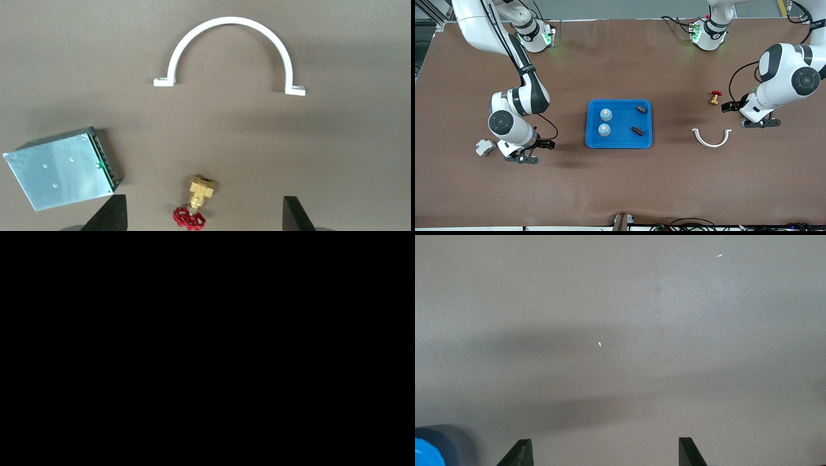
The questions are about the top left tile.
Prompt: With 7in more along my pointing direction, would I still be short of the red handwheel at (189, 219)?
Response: yes

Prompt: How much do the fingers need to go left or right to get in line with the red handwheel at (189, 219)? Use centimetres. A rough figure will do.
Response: 4cm left

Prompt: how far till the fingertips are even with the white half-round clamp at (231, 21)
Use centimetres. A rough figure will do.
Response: roughly 17cm

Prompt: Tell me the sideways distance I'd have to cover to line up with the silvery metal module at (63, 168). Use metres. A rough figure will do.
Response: 0.21m left

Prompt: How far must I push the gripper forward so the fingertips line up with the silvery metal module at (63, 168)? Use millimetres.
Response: roughly 205mm

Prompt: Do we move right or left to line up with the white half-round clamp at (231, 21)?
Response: right

